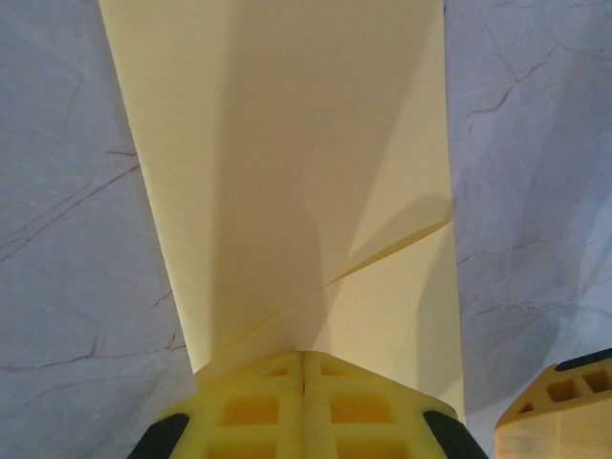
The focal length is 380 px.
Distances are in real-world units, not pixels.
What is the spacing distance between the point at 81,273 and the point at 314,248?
5.2cm

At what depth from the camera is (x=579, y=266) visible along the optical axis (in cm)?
19.0

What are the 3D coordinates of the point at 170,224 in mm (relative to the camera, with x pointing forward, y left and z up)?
(77, 27, 1)

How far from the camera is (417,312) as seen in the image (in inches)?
4.84

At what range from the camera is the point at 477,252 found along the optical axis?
138 mm

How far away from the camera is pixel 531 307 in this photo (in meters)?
0.167

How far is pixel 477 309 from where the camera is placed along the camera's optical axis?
143 mm

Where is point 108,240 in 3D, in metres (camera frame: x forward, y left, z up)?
(0.071, 0.036, -0.002)

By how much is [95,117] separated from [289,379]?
0.062m

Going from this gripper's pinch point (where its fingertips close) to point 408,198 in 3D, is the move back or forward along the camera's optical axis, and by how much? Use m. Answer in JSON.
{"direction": "forward", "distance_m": 0.022}

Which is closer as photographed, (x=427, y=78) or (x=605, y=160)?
(x=427, y=78)

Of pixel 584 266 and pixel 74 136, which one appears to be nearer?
pixel 74 136

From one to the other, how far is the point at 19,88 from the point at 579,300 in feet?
0.798

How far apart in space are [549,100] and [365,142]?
0.342 ft

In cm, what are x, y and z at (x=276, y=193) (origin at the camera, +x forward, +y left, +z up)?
(8.9, 0.6, 0.9)

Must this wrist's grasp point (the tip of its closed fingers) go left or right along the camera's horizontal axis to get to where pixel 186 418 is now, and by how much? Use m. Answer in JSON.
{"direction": "left", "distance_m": 0.020}

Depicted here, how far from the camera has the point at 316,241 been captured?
0.319 feet

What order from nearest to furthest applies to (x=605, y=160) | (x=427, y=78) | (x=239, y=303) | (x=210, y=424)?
(x=210, y=424) → (x=239, y=303) → (x=427, y=78) → (x=605, y=160)

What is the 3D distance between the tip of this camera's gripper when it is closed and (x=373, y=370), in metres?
0.032

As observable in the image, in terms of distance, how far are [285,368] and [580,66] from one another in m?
0.186

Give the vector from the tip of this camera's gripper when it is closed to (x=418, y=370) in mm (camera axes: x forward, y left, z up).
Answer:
(34, -39, -12)

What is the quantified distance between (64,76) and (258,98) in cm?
3.7

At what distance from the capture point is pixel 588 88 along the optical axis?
173mm

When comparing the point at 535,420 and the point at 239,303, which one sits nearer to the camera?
the point at 239,303

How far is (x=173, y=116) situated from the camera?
75mm

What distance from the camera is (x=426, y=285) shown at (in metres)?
0.124

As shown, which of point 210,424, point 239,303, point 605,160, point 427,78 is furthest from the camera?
point 605,160
